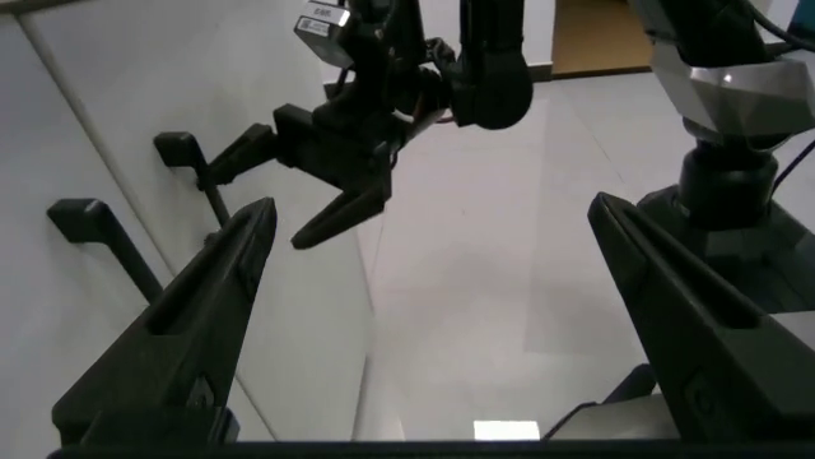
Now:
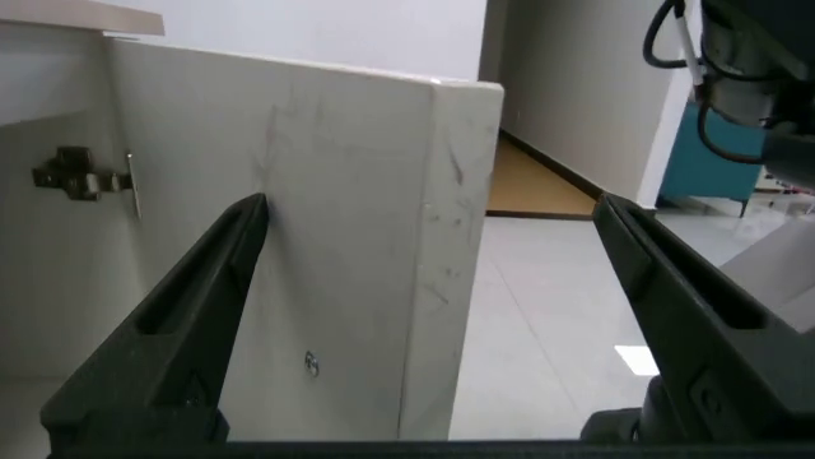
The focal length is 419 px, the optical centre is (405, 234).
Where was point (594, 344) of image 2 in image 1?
hidden
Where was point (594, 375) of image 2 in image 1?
hidden
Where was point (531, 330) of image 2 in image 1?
[619, 179]
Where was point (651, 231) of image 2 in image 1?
on the gripper
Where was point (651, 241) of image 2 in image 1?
on the gripper
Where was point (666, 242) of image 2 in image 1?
on the gripper
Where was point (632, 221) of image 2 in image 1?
on the gripper
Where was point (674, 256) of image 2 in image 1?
on the gripper
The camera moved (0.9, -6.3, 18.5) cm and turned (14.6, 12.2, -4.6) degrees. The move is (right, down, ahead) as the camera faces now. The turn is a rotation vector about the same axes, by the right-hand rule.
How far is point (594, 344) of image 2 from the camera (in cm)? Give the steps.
Same point in image 1: hidden, so can't triangulate
Depth by eye ≈ 120.4 cm
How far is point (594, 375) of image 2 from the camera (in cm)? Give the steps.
Same point in image 1: hidden, so can't triangulate
Depth by eye ≈ 108.2 cm
